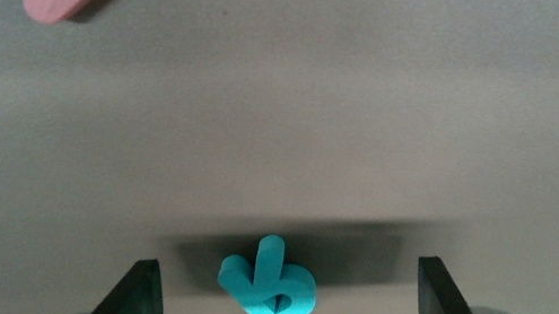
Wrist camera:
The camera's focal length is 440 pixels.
Q: To reach the teal letter at (268, 286), how far do I go left or right, up or down, forward or back? A rough figure will do.
A: Left 7 mm, down 1 mm, back 14 mm
